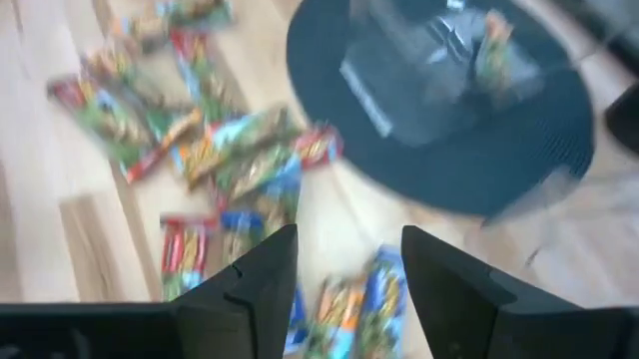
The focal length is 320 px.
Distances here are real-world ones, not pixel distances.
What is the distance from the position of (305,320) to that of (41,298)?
7.43 inches

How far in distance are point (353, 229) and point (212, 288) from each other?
0.747 ft

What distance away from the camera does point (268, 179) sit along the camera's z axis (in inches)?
10.73

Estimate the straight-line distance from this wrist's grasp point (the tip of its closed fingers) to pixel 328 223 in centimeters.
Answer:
17.5

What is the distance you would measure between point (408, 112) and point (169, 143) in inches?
9.41

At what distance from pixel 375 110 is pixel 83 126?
0.28 m

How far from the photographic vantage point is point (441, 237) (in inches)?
11.54

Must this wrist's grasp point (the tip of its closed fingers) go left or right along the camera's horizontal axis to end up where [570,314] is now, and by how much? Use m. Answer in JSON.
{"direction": "right", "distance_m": 0.023}

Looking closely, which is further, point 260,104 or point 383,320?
point 260,104

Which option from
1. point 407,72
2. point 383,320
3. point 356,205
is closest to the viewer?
point 383,320

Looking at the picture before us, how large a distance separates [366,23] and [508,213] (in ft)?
0.90

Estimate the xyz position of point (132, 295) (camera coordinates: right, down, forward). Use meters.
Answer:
(-0.139, 0.084, 0.238)

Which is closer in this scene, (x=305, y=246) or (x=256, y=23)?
(x=305, y=246)

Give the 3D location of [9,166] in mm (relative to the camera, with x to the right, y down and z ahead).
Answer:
(-257, -13, 265)

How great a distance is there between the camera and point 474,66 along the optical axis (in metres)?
0.39

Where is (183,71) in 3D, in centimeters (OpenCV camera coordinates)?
(-13.9, -11.3, 32.8)

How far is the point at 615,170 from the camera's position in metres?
0.36

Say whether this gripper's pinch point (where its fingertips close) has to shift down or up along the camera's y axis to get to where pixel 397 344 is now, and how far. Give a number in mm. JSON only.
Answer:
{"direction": "down", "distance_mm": 100}

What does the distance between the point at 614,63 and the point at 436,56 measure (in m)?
0.27

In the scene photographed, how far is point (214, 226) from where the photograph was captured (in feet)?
0.87

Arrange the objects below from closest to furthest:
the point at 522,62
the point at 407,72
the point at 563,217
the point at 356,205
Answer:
1. the point at 356,205
2. the point at 563,217
3. the point at 407,72
4. the point at 522,62

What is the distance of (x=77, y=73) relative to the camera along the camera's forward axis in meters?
0.31

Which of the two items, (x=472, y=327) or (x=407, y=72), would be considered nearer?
(x=472, y=327)

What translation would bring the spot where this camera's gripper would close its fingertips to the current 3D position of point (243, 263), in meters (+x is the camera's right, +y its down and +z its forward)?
(-0.029, 0.001, -0.033)

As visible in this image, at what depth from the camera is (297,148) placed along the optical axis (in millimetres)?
293

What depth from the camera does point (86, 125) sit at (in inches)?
10.73

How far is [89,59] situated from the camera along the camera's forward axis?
0.31 m
